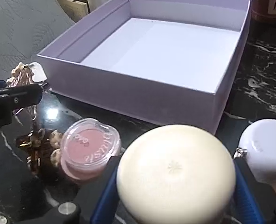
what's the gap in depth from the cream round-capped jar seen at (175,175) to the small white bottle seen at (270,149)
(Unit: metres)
0.055 meters

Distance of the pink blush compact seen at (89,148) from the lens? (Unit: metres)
0.209 meters

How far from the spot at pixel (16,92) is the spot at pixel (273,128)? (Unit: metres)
0.208 meters

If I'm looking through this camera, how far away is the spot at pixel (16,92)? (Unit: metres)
0.187 meters

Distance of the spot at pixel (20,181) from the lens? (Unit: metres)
0.233 meters

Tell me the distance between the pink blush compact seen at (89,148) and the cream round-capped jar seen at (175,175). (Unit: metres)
0.127 meters

